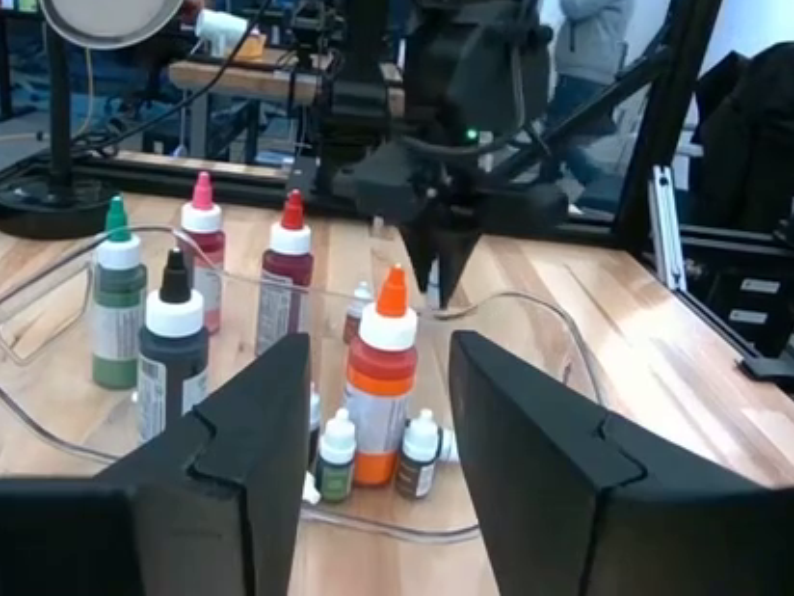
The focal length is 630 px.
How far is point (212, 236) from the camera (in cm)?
44.4
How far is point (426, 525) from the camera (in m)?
0.320
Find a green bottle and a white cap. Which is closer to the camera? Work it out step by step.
Green bottle: at (120, 274), depth: about 36.6 cm
White cap: at (338, 442), depth: about 31.6 cm
Depths: 31.6 < 36.6
Answer: white cap
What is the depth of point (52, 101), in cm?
62.8
